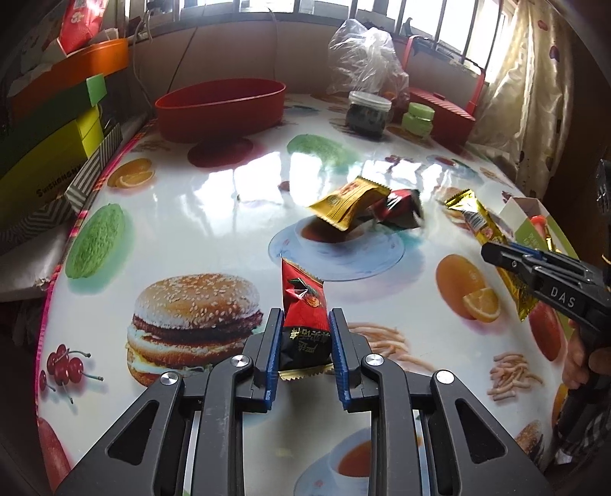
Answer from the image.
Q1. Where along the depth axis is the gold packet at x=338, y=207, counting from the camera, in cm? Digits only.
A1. 18.5

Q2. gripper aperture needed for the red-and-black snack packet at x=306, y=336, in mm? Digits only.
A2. 21

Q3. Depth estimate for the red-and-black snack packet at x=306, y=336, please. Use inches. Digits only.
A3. 3.9

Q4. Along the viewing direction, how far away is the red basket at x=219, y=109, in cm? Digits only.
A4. 23.8

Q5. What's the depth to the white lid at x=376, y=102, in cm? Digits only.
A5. 29.1

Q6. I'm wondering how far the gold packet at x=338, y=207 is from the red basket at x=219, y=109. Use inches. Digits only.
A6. 8.0

